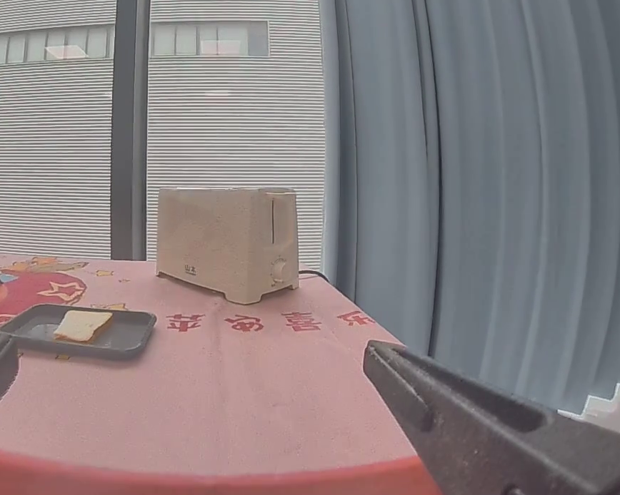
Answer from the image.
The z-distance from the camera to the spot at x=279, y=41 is 1.03 meters.
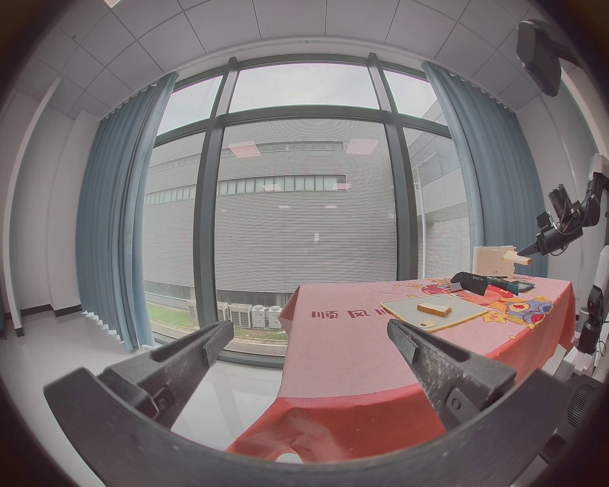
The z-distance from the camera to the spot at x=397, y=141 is 1.02 meters.
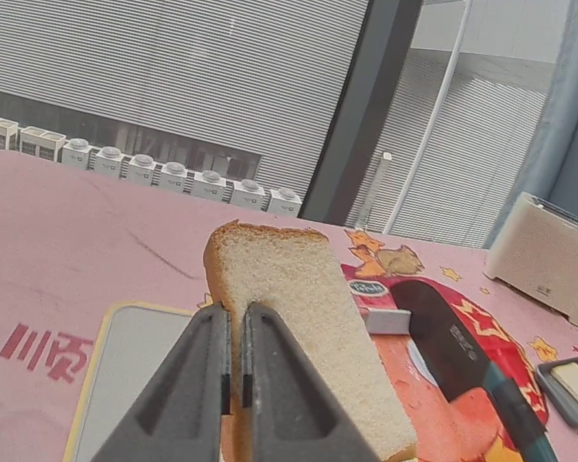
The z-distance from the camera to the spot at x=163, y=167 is 0.90 meters.
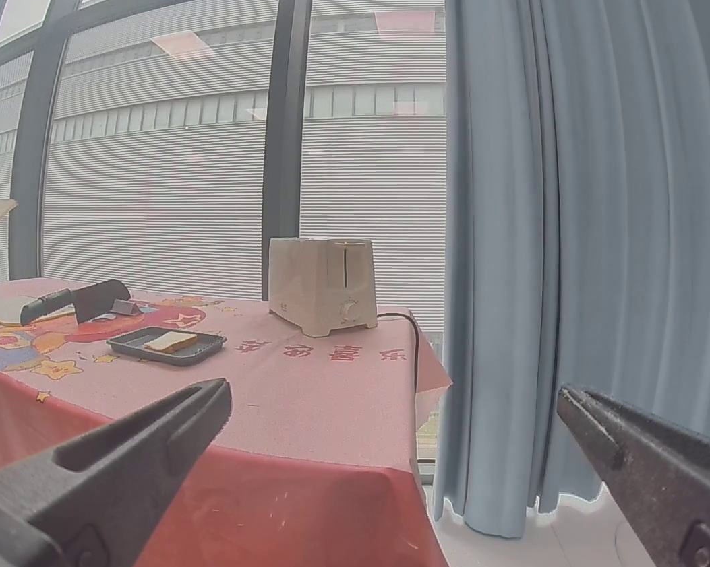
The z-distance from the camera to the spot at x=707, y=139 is 0.74 meters.
